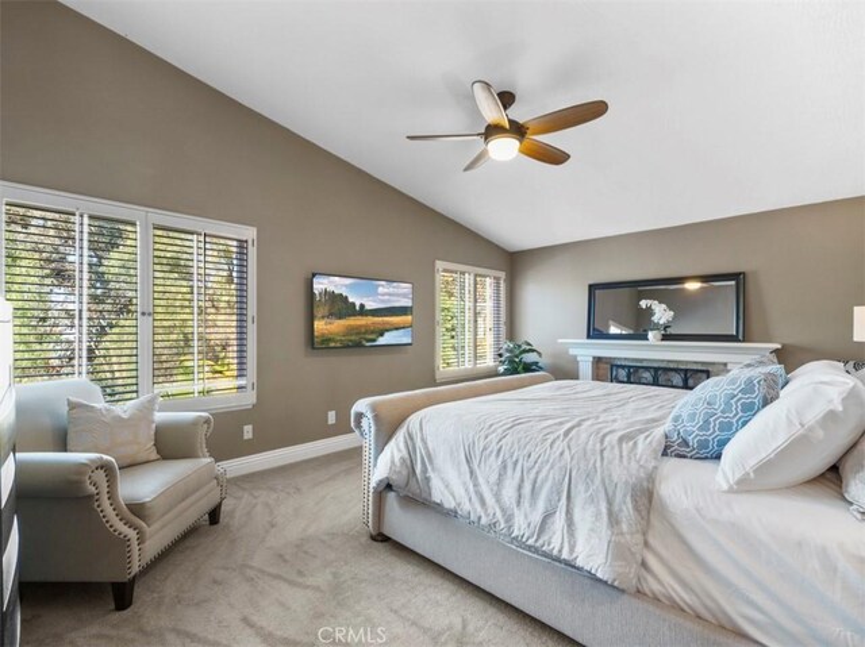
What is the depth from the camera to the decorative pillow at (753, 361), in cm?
225.2
